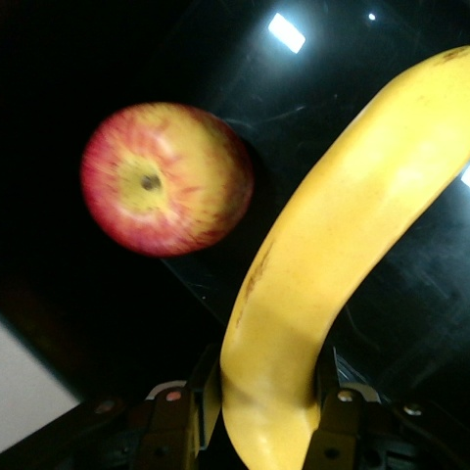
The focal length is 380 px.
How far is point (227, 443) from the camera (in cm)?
18.0
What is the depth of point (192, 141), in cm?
15.4
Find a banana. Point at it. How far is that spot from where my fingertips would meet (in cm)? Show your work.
Where the fingertips would meet: at (269, 382), depth ≈ 16.4 cm
Banana: at (368, 215), depth ≈ 11.7 cm
Forward = object depth - fingertip depth = 11.7 - 16.4 = -4.7 cm
Right of the fingertips ≈ 3.4 cm
Down from the fingertips ≈ -6.9 cm
Total distance = sqrt(forward^2 + right^2 + down^2) = sqrt((-4.7)^2 + 3.4^2 + (-6.9)^2) = 9.0 cm
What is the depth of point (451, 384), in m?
0.223
